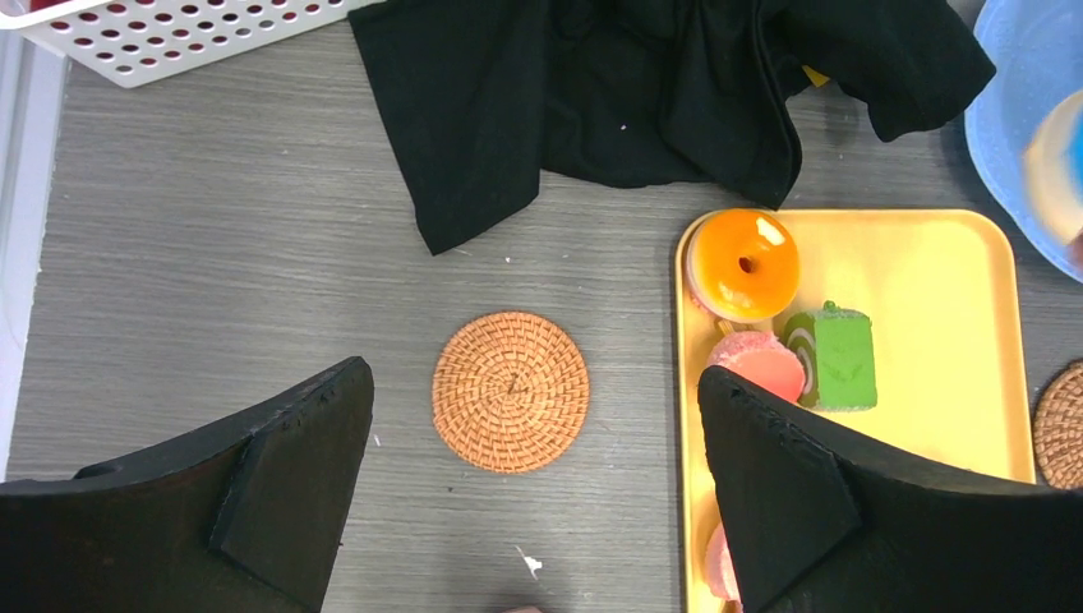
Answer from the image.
Operator: After a vertical flip of this frame, where would the green cube at (829, 332) appear: left or right?
1: right
2: left
Robot: 1
Operator: Is it false that the orange donut sits right of the photo's centre?
1: yes
2: no
Robot: 2
Operator: If the image were rotated a full 360 degrees, which side would the orange donut be on, left or right?
1: left
2: right
Robot: 2
